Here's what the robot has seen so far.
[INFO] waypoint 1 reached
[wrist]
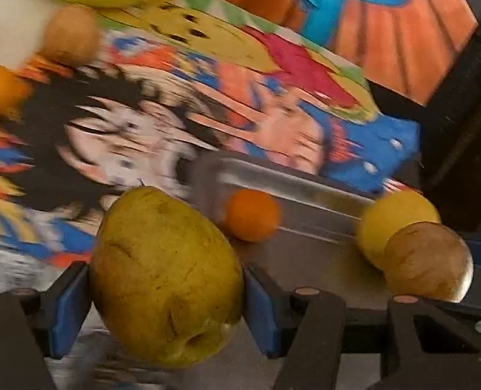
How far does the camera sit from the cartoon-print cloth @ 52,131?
0.275 metres
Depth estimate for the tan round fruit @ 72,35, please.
0.316 metres
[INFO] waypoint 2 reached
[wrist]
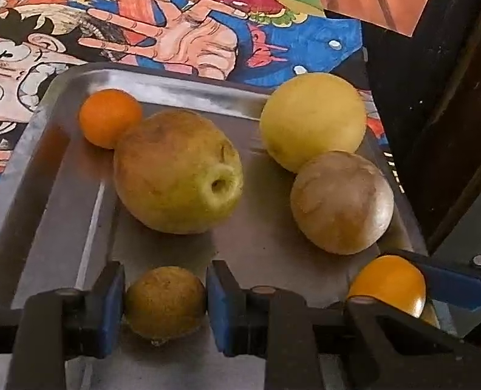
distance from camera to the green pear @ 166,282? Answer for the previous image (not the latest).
0.124 metres
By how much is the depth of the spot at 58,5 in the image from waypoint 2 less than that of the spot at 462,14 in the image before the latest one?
0.508 metres
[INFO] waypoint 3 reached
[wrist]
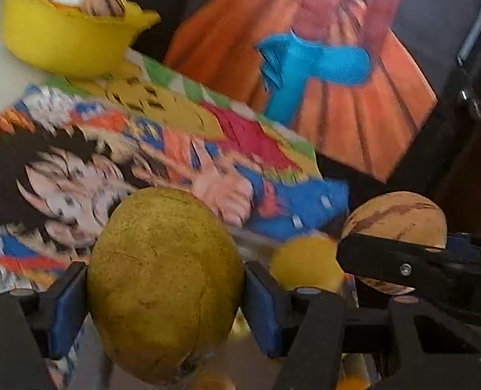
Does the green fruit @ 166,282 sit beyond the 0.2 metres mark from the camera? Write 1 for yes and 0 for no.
0
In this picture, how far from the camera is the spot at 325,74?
0.924 metres
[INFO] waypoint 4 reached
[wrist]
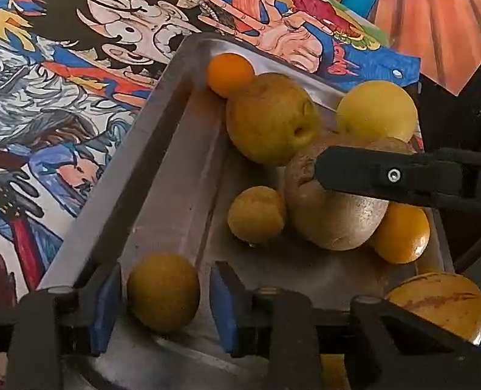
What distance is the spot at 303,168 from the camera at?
0.211 metres
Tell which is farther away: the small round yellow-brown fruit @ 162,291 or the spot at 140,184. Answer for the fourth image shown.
the spot at 140,184
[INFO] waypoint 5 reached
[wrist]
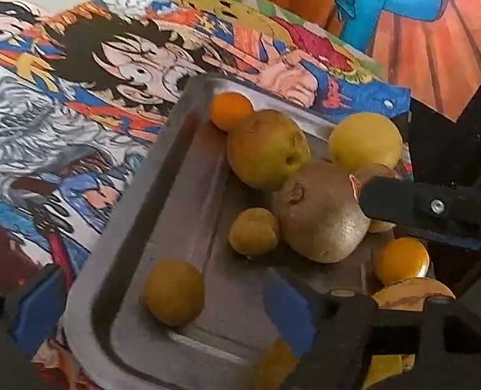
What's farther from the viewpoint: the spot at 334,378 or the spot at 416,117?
the spot at 416,117
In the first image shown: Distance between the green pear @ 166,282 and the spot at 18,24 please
0.340 metres
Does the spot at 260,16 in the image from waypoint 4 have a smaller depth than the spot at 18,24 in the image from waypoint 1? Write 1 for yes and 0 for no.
0
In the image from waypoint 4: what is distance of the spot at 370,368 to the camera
0.077 metres
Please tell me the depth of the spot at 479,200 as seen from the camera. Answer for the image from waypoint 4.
0.122 metres
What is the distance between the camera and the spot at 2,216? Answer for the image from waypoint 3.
0.280 metres
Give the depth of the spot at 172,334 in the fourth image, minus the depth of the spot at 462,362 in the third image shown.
0.094 metres
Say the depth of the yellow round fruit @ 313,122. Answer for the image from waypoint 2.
0.226 metres
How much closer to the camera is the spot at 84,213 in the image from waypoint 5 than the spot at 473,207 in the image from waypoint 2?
0.598 metres
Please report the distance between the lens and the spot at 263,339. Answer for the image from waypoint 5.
0.212 metres
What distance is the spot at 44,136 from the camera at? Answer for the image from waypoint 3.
0.389 metres
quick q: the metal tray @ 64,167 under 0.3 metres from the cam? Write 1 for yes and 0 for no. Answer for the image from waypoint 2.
1
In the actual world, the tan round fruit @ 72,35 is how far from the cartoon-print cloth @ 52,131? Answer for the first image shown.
0.093 metres
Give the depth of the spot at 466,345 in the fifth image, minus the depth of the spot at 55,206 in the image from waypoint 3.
-0.233 metres
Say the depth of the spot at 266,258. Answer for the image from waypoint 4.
0.216 metres
